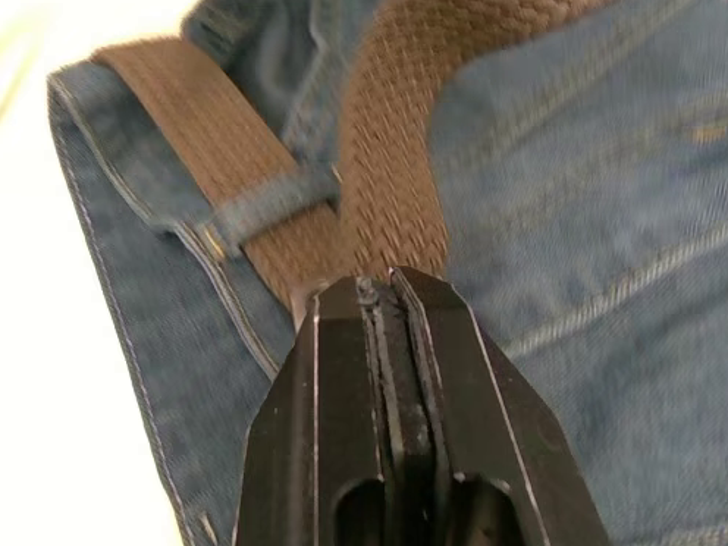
Give me the depth of the point at column 269, row 237. Answer in centimetres. Number only. 18.6
Give me the depth of the point at column 419, row 326. Answer in centimetres. Number only. 7.3
Give me the depth of the point at column 119, row 285. Answer in centimetres. Number only. 20.1
Give me the depth of the point at column 708, row 209. Answer in centimetres. Number only. 15.9
Give me the depth of the point at column 34, row 63. Answer in centimetres. Number only. 31.4
